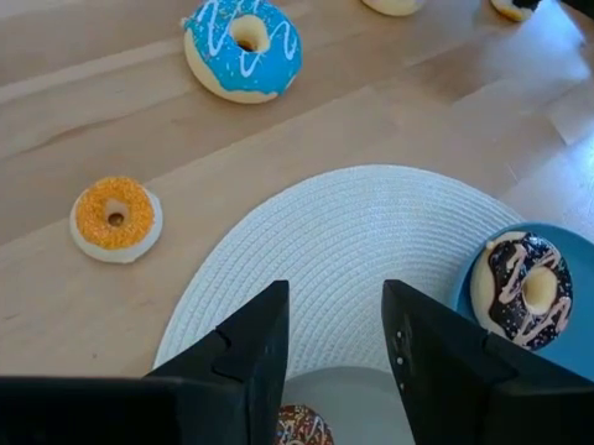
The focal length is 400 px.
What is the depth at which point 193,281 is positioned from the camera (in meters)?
0.243

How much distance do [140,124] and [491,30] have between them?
38.4cm

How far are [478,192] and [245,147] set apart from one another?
206mm

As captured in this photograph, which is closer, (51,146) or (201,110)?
(51,146)

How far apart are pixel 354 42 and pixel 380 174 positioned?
127mm

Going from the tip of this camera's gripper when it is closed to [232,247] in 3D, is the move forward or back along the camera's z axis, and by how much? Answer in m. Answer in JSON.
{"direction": "forward", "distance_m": 0.147}

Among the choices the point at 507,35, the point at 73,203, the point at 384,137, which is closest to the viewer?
the point at 73,203

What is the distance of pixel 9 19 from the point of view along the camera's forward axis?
251 mm

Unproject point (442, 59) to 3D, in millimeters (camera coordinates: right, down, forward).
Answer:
(140, -157, 390)

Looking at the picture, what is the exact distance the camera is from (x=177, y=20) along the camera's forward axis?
11.65 inches

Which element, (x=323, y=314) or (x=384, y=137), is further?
(x=384, y=137)

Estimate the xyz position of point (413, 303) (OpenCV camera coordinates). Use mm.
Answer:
(25, 18, 87)

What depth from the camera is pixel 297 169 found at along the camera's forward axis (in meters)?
0.294

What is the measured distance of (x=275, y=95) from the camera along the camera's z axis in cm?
28.9

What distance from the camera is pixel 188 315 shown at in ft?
0.772

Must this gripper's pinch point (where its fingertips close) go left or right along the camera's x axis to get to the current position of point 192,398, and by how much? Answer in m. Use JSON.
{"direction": "left", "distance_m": 0.019}

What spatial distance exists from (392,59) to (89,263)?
30.2 centimetres

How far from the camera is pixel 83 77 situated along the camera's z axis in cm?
25.7

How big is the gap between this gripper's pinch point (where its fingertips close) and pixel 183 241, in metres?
0.160

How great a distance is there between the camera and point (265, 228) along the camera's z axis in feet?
0.882

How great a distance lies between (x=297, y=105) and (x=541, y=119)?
27.3 cm

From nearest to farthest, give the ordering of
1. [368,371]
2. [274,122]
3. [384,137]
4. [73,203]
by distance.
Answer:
[73,203]
[368,371]
[274,122]
[384,137]

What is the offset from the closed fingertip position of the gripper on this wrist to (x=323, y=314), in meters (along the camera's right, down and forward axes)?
(0.010, 0.041, 0.155)

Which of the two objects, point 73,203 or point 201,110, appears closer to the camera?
point 73,203

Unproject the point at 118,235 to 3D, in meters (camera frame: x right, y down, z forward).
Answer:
(-0.099, 0.007, 0.217)

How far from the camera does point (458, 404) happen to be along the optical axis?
65 mm

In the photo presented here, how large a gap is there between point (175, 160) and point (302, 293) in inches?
4.80
